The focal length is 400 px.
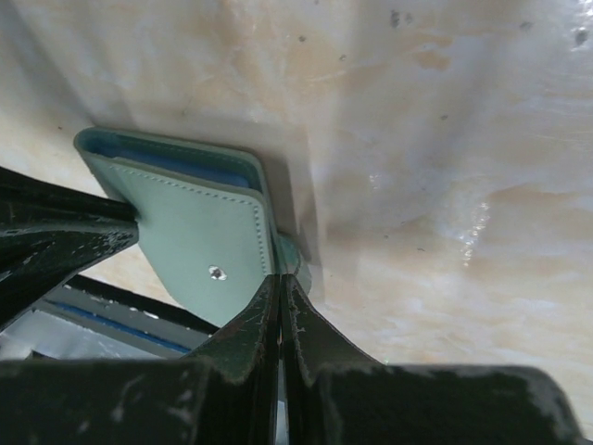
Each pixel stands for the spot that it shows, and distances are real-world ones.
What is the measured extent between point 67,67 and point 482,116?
0.128 metres

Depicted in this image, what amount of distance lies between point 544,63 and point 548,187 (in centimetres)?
3.6

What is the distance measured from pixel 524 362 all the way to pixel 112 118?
7.89 inches

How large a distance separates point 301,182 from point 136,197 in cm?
6.4

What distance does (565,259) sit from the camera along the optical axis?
0.121 meters

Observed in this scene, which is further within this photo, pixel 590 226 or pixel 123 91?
pixel 123 91

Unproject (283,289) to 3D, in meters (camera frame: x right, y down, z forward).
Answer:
(-0.004, 0.021, 0.124)

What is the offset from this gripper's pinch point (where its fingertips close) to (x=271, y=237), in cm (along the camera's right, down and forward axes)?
(-0.3, -1.6, -0.7)

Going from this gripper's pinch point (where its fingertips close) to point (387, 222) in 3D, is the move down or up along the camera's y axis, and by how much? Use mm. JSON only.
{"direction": "up", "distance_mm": 22}

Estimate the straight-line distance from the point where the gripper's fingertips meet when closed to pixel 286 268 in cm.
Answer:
1.6

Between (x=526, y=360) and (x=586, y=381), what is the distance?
26 mm

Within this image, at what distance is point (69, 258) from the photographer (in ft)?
0.483

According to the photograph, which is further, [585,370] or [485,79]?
[585,370]

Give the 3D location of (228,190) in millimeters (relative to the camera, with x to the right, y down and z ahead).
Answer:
(-22, -10, 127)

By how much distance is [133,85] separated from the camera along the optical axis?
0.418 feet

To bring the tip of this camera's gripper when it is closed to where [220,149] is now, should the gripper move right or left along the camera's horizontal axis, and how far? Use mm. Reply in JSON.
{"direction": "left", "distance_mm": 20}

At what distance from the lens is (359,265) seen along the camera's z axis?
0.164 metres

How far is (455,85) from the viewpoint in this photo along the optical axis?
0.091m

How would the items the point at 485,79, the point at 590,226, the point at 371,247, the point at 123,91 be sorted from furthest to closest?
the point at 371,247, the point at 123,91, the point at 590,226, the point at 485,79

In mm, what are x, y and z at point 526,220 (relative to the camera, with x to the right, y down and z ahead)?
(66, -1, 115)

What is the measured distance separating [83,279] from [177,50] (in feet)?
0.945

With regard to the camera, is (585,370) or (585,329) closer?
(585,329)

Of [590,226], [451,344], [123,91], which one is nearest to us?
[590,226]

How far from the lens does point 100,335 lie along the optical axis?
444 millimetres

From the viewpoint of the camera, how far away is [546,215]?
11.1cm

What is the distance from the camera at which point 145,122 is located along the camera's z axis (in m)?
0.140

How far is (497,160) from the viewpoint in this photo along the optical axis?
10.3 cm
